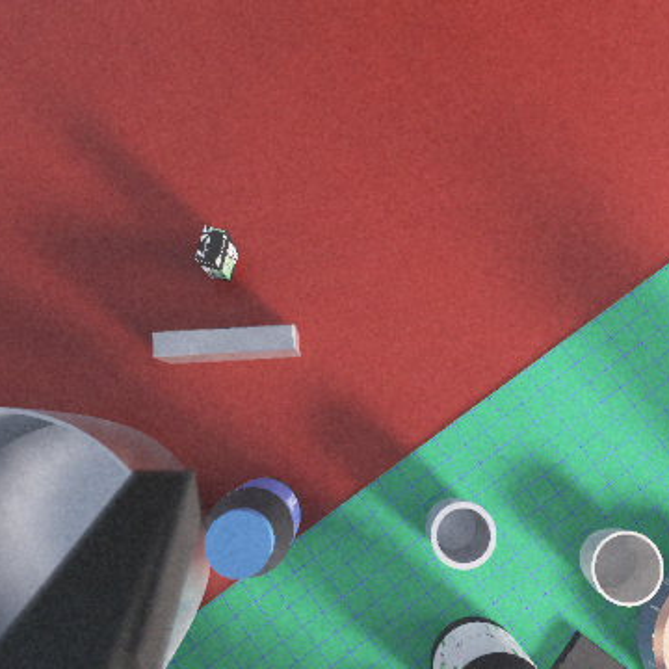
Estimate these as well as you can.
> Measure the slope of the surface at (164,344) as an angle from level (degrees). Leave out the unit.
1
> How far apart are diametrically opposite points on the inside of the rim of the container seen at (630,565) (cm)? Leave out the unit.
4
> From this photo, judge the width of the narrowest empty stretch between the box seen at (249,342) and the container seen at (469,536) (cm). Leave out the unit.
12
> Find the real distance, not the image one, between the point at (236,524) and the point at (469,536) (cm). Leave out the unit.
17
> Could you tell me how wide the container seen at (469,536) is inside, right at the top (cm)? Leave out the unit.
3
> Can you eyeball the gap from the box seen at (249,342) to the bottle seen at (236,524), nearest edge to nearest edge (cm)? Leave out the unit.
7
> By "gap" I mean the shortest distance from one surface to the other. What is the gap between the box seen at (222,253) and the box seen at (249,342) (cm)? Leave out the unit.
4
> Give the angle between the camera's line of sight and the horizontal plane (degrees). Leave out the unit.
83
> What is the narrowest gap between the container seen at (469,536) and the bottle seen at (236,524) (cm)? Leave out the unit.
7
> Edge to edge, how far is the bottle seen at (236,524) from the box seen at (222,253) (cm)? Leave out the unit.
12
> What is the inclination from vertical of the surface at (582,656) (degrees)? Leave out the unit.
89
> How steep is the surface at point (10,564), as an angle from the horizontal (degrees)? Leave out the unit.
0
